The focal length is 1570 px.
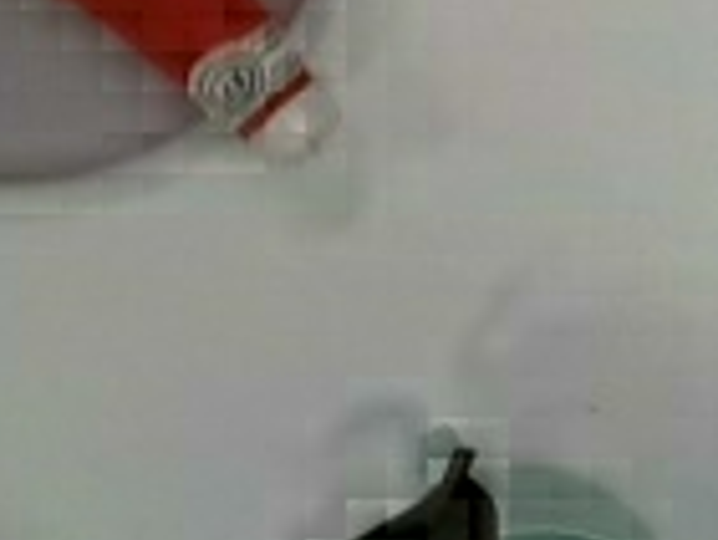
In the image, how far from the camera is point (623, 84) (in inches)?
19.43

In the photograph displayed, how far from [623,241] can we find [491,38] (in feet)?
0.255

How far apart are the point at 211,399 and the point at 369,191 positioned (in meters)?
0.082

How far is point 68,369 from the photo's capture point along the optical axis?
0.506 m

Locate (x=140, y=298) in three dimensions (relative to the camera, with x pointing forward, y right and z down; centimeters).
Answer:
(50.3, -6.8, 0.9)

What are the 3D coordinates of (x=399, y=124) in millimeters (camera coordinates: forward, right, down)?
(495, 13, -46)

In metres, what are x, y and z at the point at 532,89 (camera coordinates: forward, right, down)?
(0.493, 0.054, -0.057)

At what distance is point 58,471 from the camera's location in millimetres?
508

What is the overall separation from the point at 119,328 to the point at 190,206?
0.044 metres

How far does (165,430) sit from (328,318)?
0.202ft

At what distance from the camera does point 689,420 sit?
0.506 meters

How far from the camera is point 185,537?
0.507 metres

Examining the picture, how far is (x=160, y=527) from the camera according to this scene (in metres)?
0.508

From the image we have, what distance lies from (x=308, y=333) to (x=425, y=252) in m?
0.045

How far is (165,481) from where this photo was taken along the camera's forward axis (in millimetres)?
507

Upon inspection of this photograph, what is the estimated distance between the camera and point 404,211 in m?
0.499

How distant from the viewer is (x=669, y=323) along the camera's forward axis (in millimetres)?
502

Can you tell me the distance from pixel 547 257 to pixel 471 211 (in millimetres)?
29
